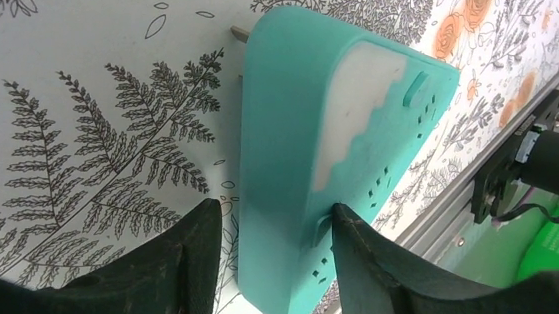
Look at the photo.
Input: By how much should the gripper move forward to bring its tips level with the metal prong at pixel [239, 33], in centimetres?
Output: 4.0 cm
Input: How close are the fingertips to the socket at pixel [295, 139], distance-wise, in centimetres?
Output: 4.0 cm
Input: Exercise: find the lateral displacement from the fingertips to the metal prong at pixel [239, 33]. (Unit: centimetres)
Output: 1.3 cm to the left
